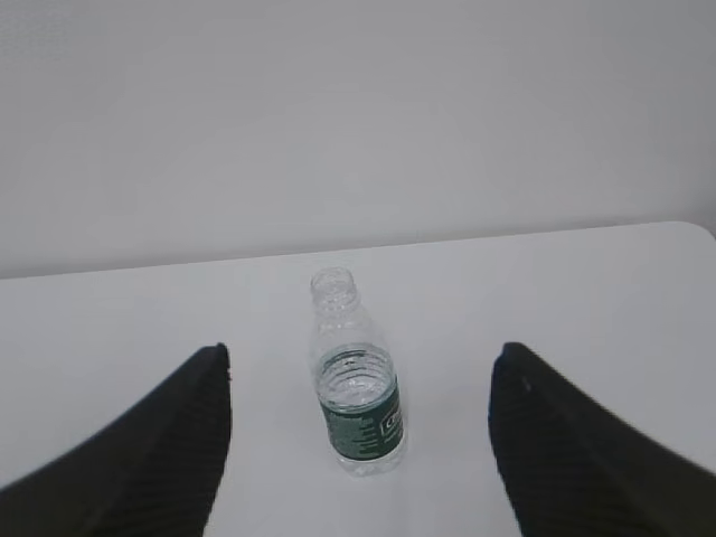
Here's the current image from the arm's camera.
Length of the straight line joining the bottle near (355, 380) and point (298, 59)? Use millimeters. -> 335 millimeters.
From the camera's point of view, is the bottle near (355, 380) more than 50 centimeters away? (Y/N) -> N.
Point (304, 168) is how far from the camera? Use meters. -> 0.627 meters.
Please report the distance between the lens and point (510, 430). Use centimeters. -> 10.5 centimeters.
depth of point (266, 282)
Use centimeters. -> 63.9 centimeters.
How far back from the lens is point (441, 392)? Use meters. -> 0.480 meters.
